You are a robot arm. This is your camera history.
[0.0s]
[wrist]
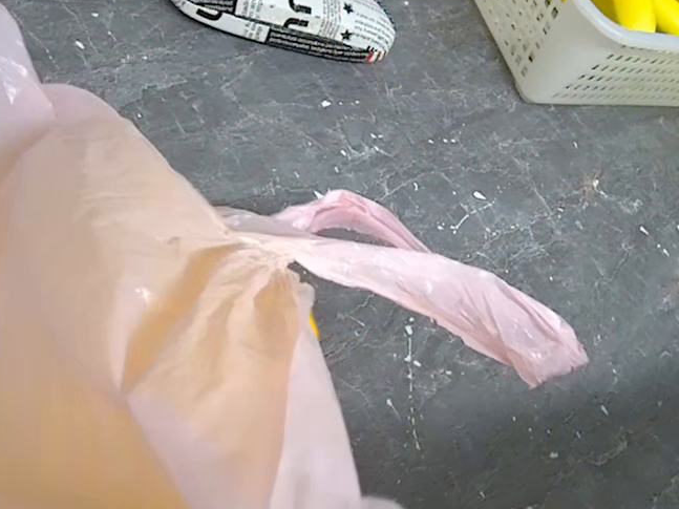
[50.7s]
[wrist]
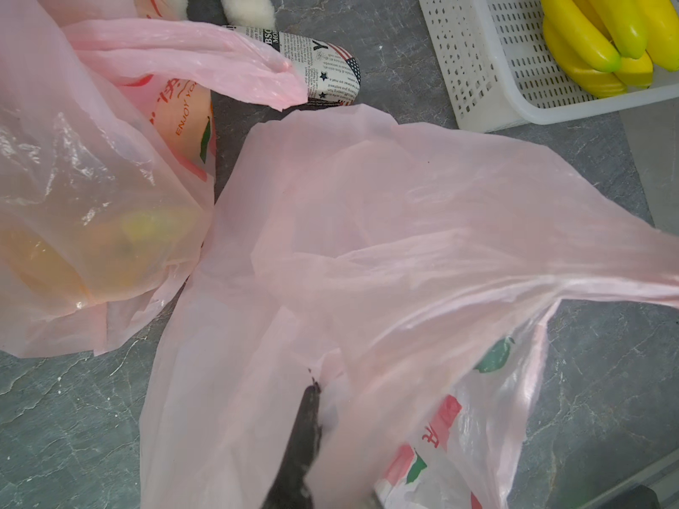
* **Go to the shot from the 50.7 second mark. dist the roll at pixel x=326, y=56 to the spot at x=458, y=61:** 149 mm
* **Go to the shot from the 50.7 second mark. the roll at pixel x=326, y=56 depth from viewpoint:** 282 mm
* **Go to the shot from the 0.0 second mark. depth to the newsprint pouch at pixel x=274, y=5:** 464 mm
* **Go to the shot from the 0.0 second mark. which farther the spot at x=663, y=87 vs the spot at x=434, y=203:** the spot at x=663, y=87
